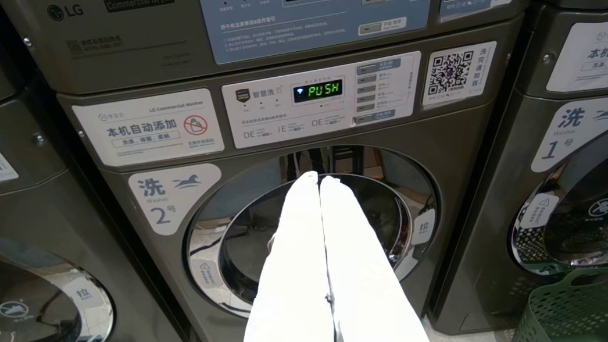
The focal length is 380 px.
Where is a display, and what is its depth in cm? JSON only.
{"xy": [326, 89], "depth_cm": 53.2}
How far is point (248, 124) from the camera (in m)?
0.55
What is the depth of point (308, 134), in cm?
57.9
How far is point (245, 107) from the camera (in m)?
0.53
